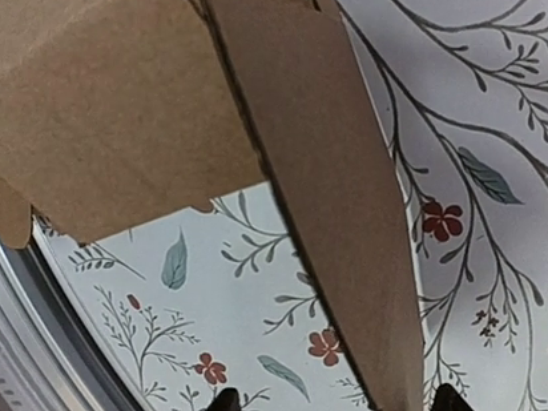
**Question:** Where should a highlight box go to cover the floral cloth at (x=546, y=9), right or left?
**Answer:** Right

**Question:** Is the part of the box at (x=144, y=57) lost if only the right half of the frame is kept?
**Answer:** Yes

